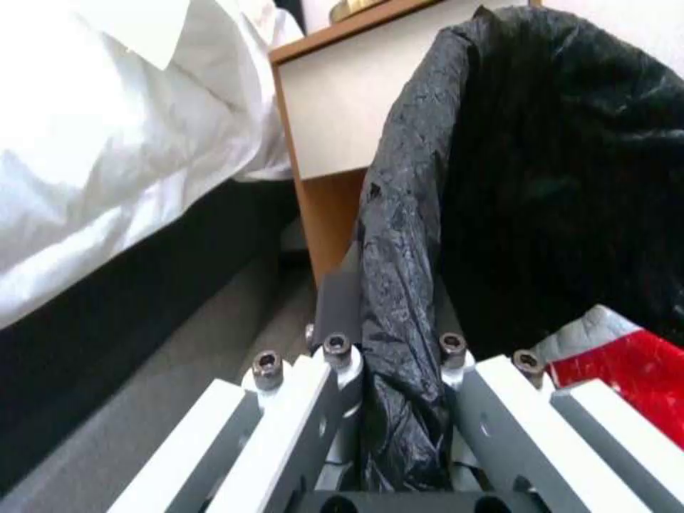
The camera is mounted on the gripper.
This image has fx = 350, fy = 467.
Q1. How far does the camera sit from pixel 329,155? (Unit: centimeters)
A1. 57.8 cm.

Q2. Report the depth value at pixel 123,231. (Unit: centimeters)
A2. 37.2 cm.

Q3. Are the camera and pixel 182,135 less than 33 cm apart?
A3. No.

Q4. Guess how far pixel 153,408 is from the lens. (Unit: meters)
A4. 0.481 m.

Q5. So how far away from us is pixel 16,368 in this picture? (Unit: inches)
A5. 12.4 in.

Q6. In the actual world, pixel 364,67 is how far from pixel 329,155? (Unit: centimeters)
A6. 12.0 cm.

